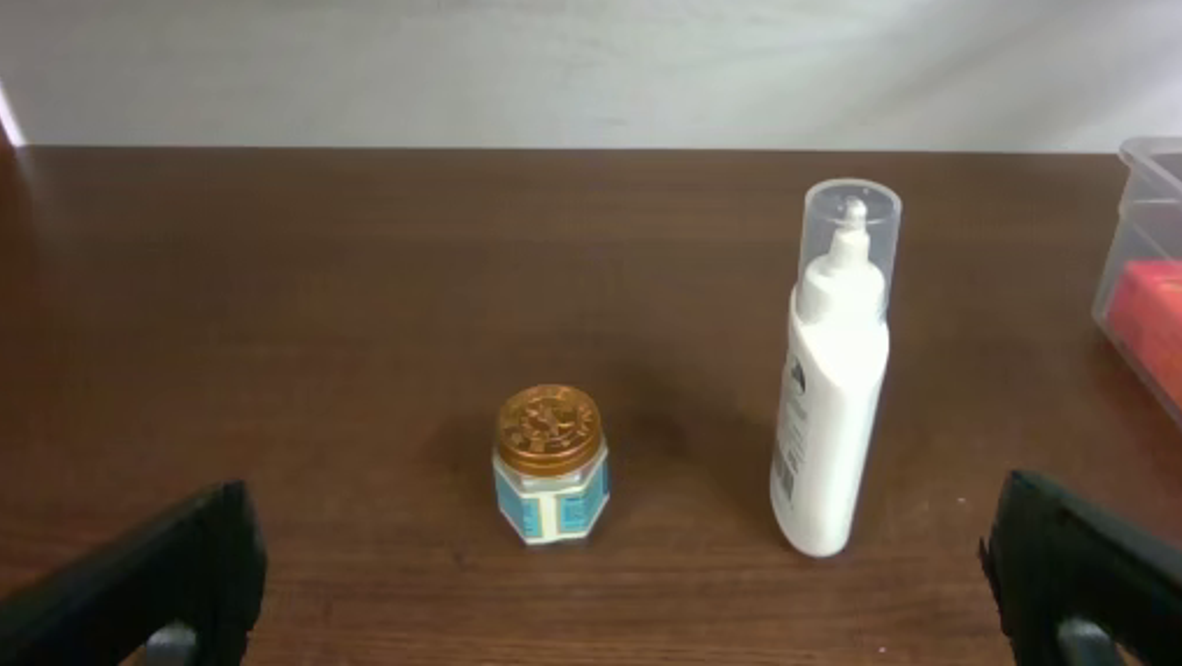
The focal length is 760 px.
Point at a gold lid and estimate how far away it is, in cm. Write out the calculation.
Pixel: (550, 436)
Endpoints: (499, 430), (601, 430)
Apparent size = 601 - 499 = 102 px
True size ≈ 3.7 cm
Depth = focal length × true size / apparent size = 760 × 3.7 / 102 = 27.6 cm
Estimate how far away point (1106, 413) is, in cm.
35.4
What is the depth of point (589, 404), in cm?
28.6
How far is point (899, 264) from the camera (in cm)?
47.2
